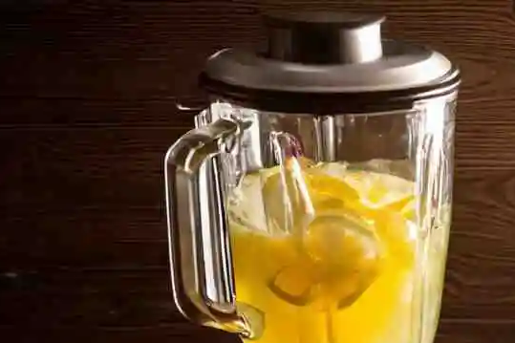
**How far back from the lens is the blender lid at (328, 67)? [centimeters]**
Approximately 109.7 centimeters

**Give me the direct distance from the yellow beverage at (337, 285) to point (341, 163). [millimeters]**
Approximately 82 millimeters

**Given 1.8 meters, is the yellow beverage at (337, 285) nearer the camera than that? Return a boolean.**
True

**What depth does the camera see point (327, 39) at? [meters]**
Approximately 1.099 meters

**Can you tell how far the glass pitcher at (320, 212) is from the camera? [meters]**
Approximately 1.135 meters

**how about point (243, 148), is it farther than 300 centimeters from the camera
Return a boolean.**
False

